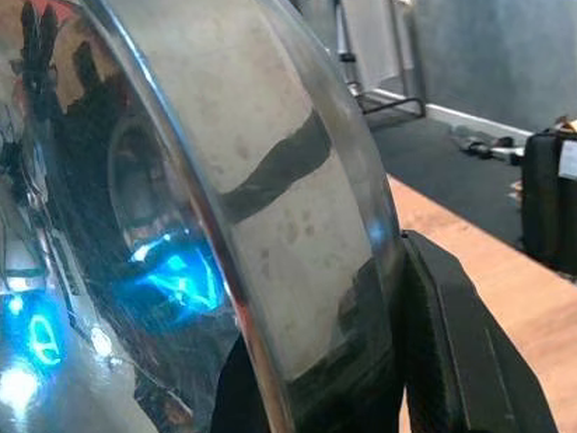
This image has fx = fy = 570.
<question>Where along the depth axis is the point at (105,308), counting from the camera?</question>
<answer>16.9 cm</answer>
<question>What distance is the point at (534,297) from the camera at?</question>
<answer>39.1 cm</answer>
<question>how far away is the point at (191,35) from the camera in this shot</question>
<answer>6.2 cm</answer>
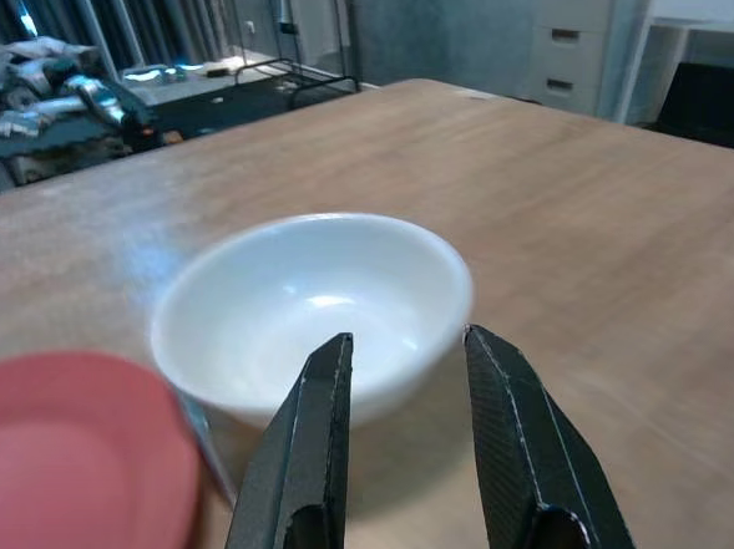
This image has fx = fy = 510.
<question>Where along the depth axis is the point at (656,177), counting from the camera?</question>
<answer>42.3 cm</answer>
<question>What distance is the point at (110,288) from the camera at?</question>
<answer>36.4 cm</answer>
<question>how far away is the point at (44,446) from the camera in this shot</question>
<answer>23.4 cm</answer>
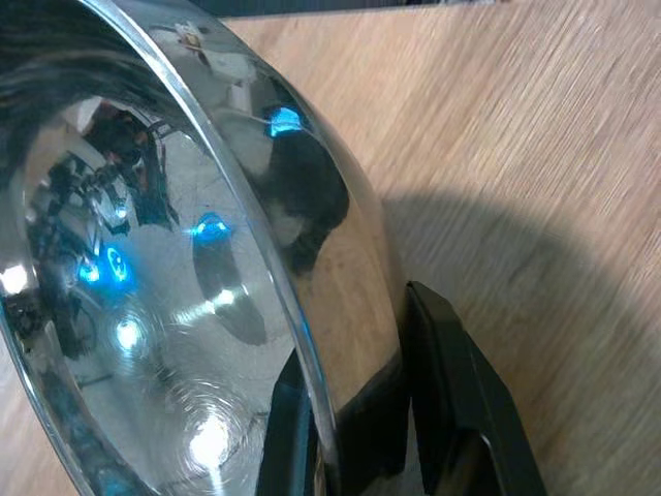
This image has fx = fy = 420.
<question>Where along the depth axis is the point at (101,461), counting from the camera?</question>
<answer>15.8 cm</answer>
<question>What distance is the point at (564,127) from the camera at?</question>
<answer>11.6 cm</answer>
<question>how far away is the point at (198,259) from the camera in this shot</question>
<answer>13.9 cm</answer>
